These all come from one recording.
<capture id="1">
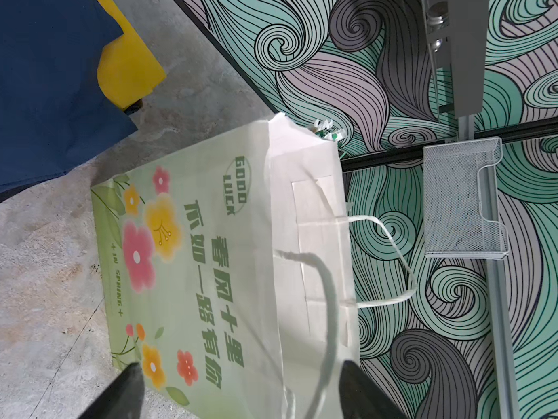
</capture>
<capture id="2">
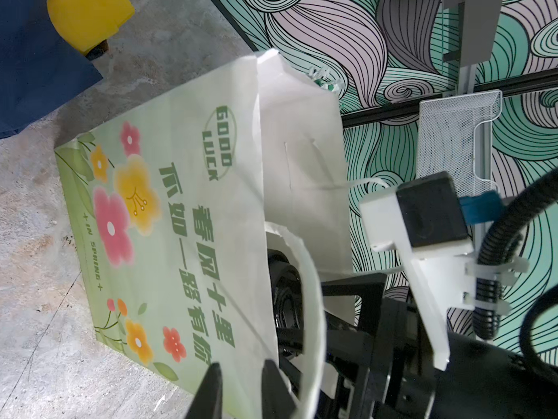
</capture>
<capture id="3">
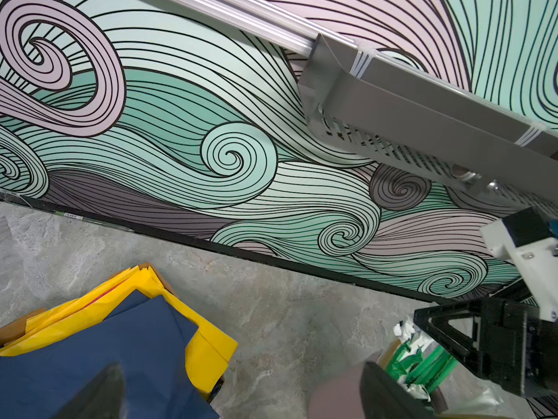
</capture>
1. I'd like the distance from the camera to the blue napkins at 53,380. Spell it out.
Twenty-seven centimetres
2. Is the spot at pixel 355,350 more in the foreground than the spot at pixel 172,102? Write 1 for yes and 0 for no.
0
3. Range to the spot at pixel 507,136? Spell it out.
Forty-four centimetres
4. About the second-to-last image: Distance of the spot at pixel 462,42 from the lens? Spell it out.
Forty-three centimetres
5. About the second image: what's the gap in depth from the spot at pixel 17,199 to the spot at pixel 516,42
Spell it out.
Forty-one centimetres
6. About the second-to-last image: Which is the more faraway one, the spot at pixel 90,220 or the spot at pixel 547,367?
The spot at pixel 90,220
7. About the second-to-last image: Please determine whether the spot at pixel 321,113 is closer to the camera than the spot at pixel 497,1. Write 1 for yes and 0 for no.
1
